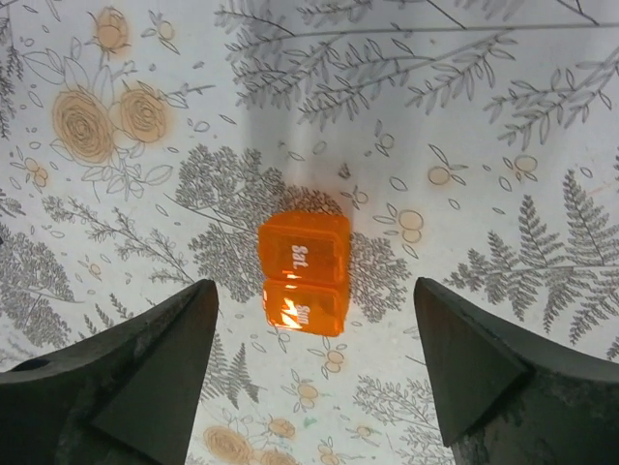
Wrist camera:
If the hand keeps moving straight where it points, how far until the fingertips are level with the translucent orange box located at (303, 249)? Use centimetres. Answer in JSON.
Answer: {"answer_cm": 3.4}
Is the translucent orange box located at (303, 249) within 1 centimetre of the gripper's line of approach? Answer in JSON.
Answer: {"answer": false}
